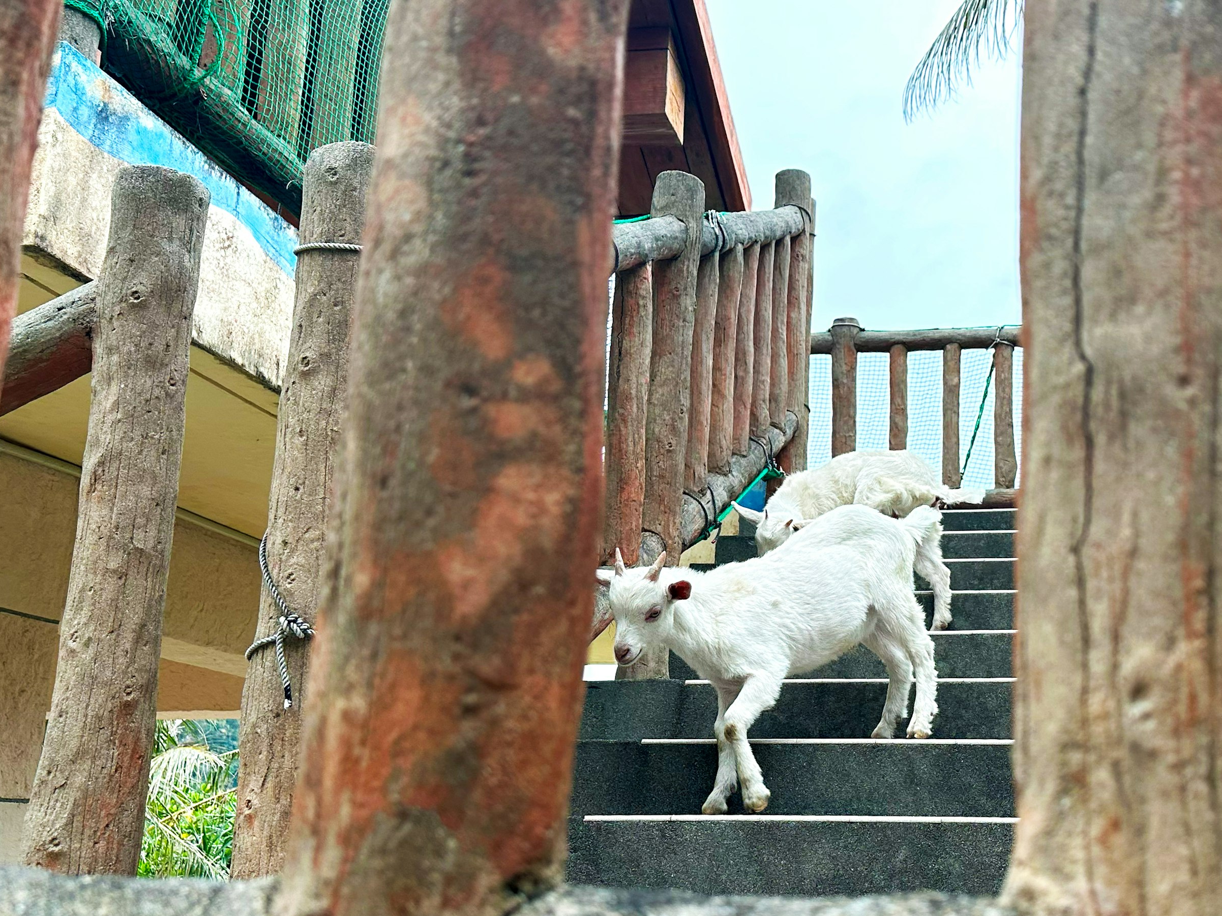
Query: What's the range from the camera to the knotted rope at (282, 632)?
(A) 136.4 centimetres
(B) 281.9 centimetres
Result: B
